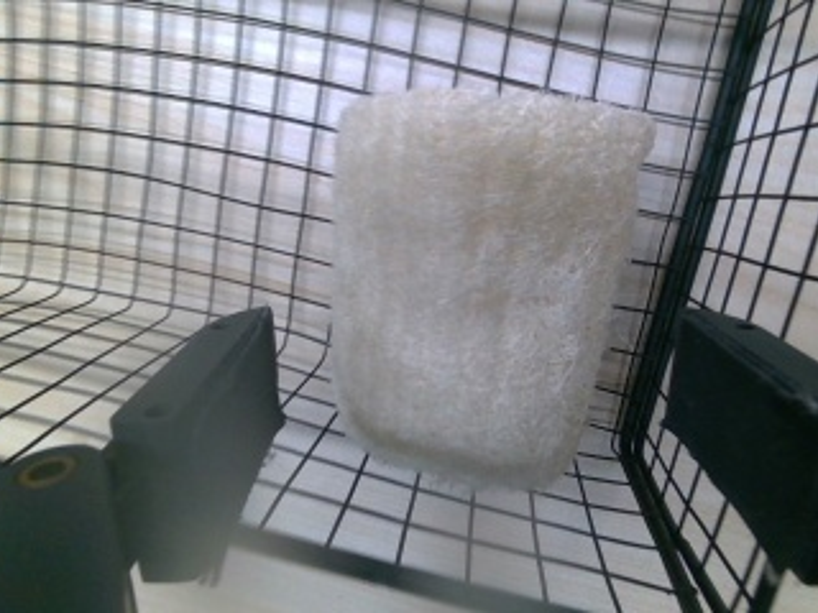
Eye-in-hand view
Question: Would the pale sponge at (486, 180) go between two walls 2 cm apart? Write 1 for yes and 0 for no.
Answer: 0

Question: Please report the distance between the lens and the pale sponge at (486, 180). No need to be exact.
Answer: It's about 9 cm away.

